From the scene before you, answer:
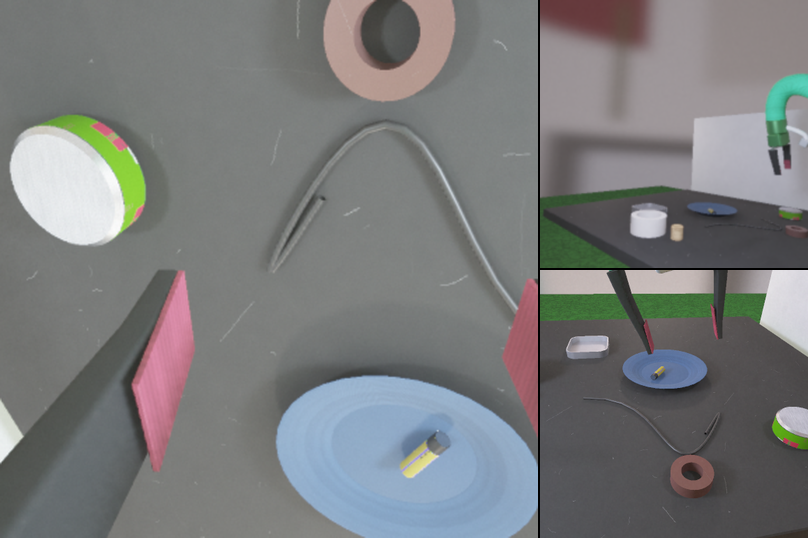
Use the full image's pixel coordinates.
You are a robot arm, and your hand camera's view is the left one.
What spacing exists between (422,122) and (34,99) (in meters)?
0.257

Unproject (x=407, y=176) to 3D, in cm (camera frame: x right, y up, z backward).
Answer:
(8.1, 5.5, -28.7)

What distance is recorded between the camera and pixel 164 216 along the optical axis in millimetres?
363

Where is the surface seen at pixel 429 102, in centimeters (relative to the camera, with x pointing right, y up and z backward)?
(8.6, 8.9, -26.2)

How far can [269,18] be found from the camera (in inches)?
10.57

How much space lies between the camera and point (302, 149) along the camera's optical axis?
11.84 inches

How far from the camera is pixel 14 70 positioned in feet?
1.120

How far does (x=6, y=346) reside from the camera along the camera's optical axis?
20.33 inches

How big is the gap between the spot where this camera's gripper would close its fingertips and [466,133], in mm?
198

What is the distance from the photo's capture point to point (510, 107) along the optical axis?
0.249 meters

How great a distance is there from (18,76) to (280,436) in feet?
1.079

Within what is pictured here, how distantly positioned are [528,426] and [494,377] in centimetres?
5.2

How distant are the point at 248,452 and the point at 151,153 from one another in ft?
0.962

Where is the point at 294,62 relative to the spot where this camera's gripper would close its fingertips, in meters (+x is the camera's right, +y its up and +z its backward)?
(-0.003, 0.125, -0.168)

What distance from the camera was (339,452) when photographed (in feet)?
1.405

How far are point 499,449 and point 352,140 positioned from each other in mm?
249

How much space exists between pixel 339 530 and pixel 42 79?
0.472 meters

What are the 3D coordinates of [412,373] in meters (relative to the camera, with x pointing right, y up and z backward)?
(0.106, -0.077, -0.362)

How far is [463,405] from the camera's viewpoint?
339mm

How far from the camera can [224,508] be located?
1.785 ft
